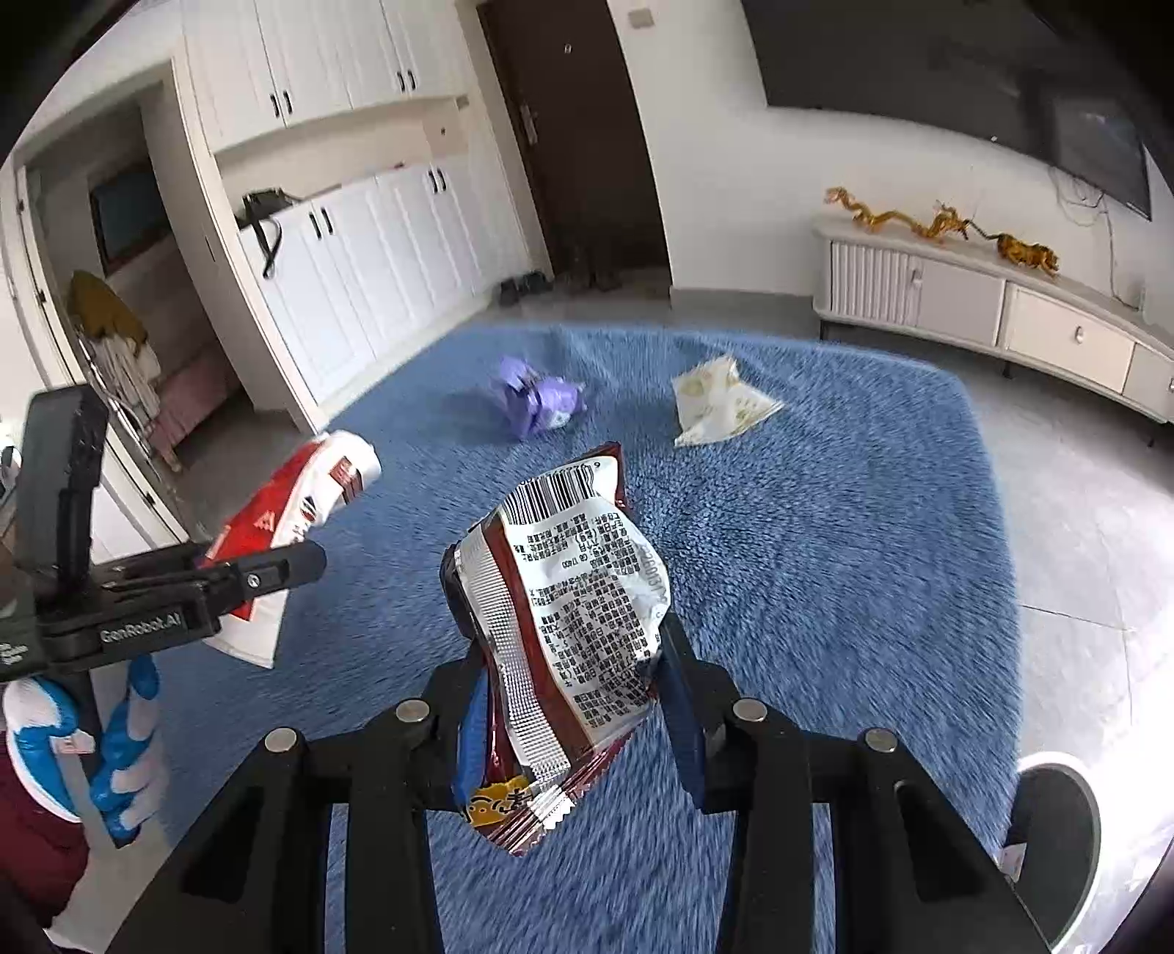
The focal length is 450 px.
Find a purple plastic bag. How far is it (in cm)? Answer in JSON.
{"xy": [536, 402], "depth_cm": 30.5}
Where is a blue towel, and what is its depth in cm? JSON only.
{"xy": [833, 548], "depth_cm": 20.1}
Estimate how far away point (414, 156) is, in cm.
178.1
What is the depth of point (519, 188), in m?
2.035
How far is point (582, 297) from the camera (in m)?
2.023
